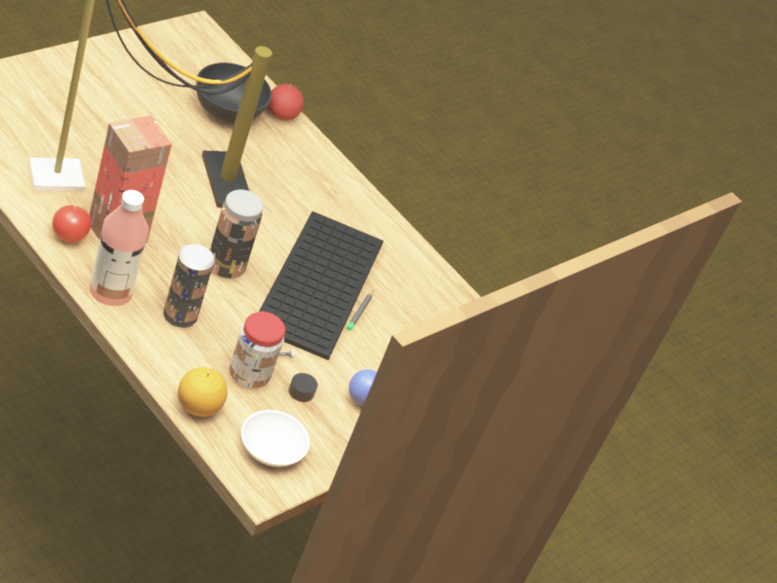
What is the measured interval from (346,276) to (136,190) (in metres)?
0.373

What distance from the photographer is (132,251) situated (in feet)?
8.052

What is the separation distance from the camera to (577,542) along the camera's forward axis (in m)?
3.642

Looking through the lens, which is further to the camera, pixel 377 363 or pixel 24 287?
pixel 24 287

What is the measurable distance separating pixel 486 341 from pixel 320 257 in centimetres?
67.9

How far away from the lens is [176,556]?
3.320 meters

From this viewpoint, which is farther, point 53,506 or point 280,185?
point 53,506

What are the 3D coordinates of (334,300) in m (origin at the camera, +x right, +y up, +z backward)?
(-0.085, -0.013, -2.647)

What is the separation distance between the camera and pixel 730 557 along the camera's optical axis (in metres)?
3.736

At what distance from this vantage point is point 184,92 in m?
2.935

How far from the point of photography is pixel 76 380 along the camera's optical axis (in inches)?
140.45

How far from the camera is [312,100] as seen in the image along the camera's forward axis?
448.0 centimetres

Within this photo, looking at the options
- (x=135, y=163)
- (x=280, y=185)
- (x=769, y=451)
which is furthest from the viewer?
(x=769, y=451)

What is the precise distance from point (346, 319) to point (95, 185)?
1.440ft

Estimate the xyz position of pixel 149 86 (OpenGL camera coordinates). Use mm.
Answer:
(-417, 358, -2920)

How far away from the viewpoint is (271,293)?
2.622 m

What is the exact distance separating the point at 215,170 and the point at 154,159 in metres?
0.289

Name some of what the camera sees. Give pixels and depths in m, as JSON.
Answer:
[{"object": "can", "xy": [188, 286], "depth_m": 2.468}, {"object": "pencil", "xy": [359, 311], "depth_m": 2.657}]
